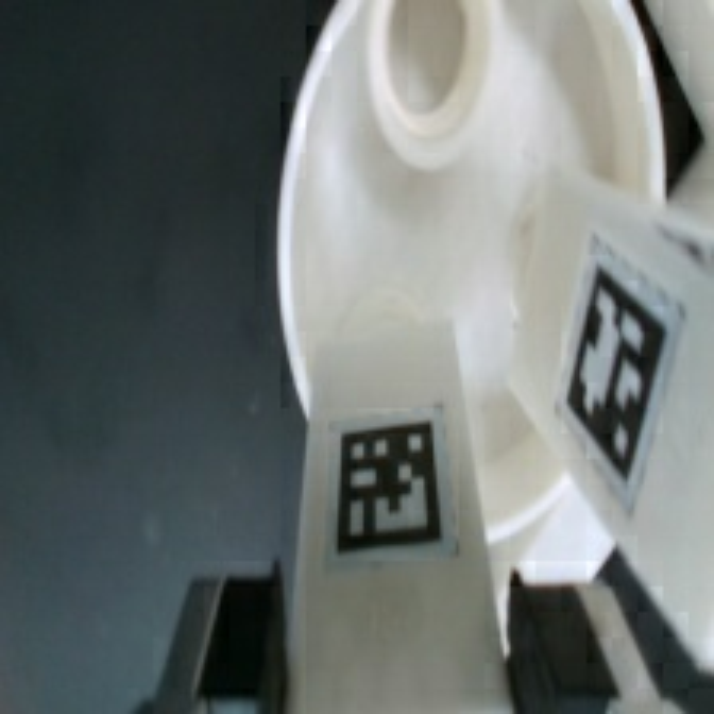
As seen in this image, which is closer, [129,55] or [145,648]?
[129,55]

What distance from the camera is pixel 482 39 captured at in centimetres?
14.4

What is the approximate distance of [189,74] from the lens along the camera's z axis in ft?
0.491

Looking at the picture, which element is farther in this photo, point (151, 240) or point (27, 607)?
point (27, 607)

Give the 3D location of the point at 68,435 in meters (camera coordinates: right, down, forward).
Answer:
(-0.101, 0.016, 0.174)

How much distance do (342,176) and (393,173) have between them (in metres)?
0.015

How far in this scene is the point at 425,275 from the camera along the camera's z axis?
160mm

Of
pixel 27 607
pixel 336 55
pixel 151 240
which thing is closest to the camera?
pixel 336 55

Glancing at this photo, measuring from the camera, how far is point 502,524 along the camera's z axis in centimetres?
15.3

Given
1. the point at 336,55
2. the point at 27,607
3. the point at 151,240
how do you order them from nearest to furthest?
the point at 336,55, the point at 151,240, the point at 27,607

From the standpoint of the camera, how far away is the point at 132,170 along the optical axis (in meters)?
0.155

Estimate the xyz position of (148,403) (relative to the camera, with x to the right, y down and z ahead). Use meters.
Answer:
(-0.073, 0.010, 0.172)

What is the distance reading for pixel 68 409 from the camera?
0.563 ft

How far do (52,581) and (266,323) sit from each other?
0.327 feet

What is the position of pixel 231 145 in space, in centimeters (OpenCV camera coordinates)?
(-4.0, -3.6, 15.4)

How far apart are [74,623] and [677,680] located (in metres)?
0.242

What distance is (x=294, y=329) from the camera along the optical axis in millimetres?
149

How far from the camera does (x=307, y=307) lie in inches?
6.00

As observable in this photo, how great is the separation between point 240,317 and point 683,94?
144mm

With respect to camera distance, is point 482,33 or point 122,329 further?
point 122,329

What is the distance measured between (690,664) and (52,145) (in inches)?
10.23

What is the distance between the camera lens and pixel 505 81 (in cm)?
14.6

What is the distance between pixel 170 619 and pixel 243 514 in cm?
3.9
